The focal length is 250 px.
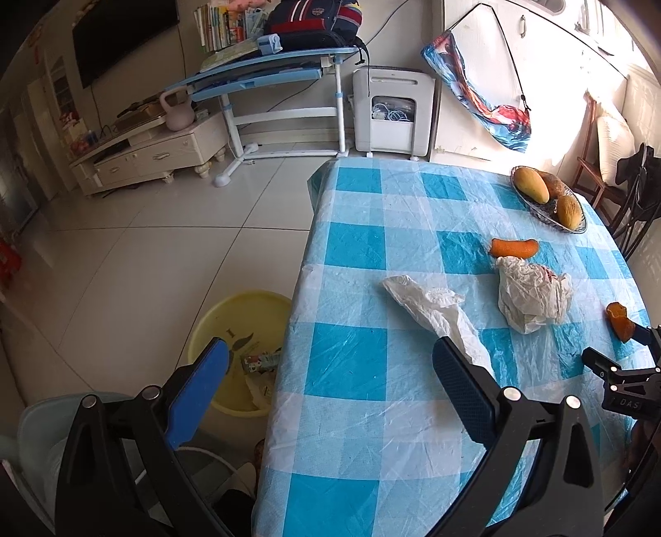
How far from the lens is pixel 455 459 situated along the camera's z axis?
119 millimetres

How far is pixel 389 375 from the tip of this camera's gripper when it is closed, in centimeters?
6.8

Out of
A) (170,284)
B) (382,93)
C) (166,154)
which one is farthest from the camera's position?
(166,154)

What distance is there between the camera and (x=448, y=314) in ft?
0.544

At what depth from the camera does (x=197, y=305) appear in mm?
730

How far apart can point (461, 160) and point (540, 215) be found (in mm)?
1046

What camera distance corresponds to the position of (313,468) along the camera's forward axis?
125mm

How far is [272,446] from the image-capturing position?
13.5 centimetres

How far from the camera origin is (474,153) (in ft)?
3.385

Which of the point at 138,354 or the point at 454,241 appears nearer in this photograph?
the point at 454,241

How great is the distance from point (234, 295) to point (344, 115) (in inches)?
42.90

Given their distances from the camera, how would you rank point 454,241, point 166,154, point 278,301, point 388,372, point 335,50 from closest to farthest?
point 388,372 < point 454,241 < point 278,301 < point 335,50 < point 166,154

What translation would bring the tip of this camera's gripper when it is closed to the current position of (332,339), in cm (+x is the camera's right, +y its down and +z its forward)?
(0.3, 1.8, 5.3)

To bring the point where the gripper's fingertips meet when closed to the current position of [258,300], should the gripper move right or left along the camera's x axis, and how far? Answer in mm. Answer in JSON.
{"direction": "left", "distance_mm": 126}

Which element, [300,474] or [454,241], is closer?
[300,474]

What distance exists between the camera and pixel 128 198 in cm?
128.2

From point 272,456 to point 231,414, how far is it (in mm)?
214

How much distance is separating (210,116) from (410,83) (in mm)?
1030

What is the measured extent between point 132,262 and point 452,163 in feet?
5.262

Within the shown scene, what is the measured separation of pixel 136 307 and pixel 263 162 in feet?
3.148

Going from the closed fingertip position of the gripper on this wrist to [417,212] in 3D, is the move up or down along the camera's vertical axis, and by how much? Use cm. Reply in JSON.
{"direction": "up", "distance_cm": 9.7}

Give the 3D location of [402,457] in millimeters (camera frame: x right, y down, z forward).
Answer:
(47, 122, 126)

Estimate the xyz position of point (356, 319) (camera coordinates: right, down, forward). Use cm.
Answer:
(2.1, 4.0, 19.3)

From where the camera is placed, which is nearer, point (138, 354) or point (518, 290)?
point (518, 290)

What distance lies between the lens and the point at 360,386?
16.1 centimetres

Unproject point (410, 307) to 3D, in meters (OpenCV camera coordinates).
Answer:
(0.060, 0.028, 0.179)

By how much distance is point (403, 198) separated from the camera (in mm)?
285
